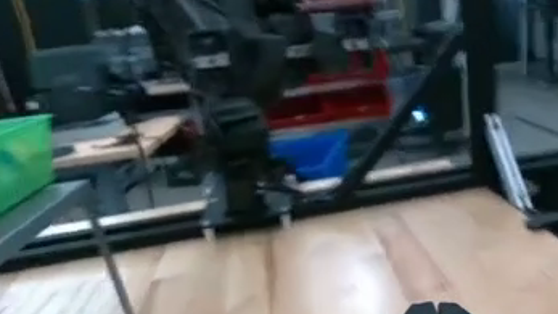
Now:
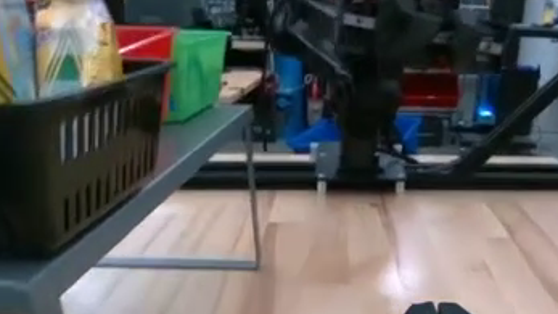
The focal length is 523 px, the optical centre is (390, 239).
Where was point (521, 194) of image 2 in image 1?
[405, 204]
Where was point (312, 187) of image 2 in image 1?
[201, 235]
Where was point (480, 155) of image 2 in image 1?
[356, 175]
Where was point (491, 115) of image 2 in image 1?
[423, 116]
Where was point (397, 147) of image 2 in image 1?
[289, 178]
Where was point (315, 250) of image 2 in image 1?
[193, 301]
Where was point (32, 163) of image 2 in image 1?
out of view
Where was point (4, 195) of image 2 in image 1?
out of view
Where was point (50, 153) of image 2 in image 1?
out of view
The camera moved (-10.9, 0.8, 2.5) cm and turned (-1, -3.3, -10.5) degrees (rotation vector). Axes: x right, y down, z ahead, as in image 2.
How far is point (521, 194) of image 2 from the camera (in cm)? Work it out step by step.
In image 1: (405, 204)
Lens distortion: small
Corrected for the turn = (405, 204) rotated by (1, 3.3, 10.5) degrees = (442, 201)
Shift in x = 442 − 521 = -79 px
Pixels from centre = 442 − 390 = 52 px
Depth = (focal length × move right − pixels from centre × move ahead) / shift = (523 × (-10.9) − 52 × 2.5) / (-79) = (-5700.7 − 130) / (-79) = -5830.7 / (-79) = 73.8 cm
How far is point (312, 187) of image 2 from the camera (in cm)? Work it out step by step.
In image 1: (201, 235)
Lens distortion: small
Corrected for the turn = (201, 235) rotated by (1, 3.3, 10.5) degrees = (239, 195)
Shift in x = 239 − 312 = -73 px
Pixels from centre = 239 − 390 = -151 px
Depth = (focal length × move right − pixels from centre × move ahead) / shift = (523 × (-10.9) − (-151) × 2.5) / (-73) = (-5700.7 − (-377.5)) / (-73) = -5323.2 / (-73) = 72.9 cm
